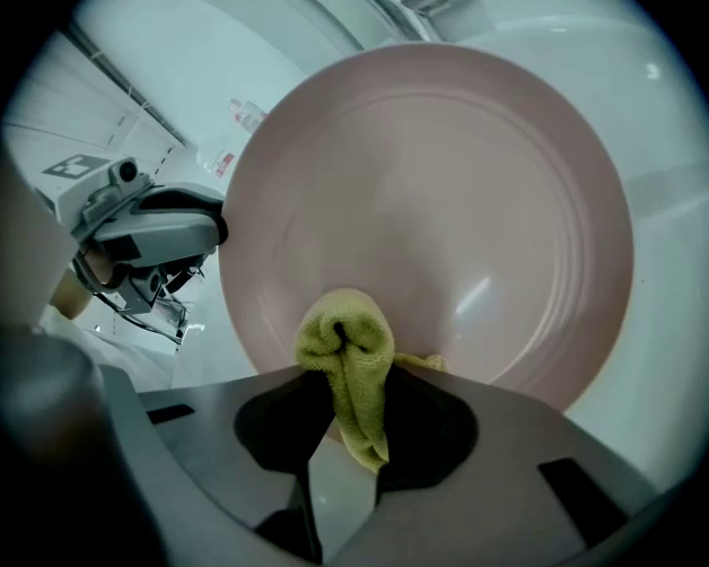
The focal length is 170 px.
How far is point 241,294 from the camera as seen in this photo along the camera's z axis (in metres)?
0.116

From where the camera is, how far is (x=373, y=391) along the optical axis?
0.078 m

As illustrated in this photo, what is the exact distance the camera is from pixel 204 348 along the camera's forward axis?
1.091ft

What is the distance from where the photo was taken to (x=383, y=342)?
0.078 m

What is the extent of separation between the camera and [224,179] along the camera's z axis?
1006 mm

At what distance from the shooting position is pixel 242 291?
11.6 cm

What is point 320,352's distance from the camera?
0.271ft

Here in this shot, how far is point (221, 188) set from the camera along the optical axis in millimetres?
1045
